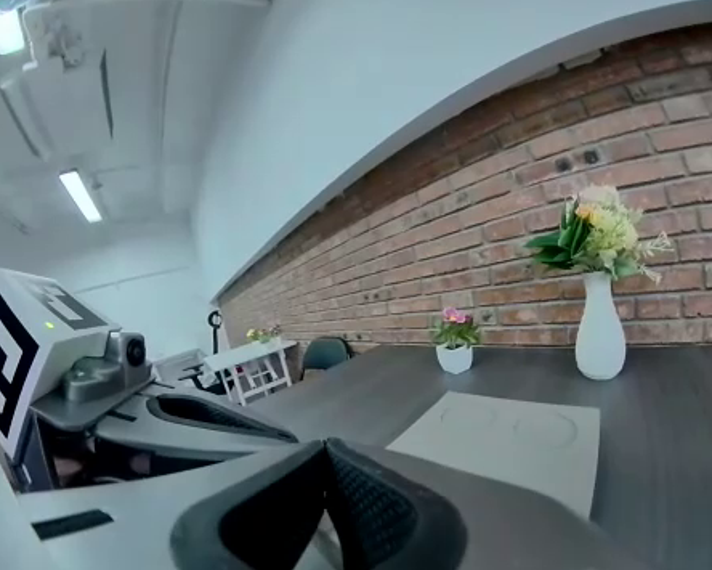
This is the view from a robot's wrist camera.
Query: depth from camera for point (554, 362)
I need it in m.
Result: 0.47 meters
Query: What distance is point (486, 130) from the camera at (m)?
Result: 0.59 meters
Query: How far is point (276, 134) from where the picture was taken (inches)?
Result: 45 inches
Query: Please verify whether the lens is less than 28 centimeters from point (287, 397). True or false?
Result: False
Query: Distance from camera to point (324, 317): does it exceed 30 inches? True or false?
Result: True
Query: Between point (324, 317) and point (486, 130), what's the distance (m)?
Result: 1.10 meters
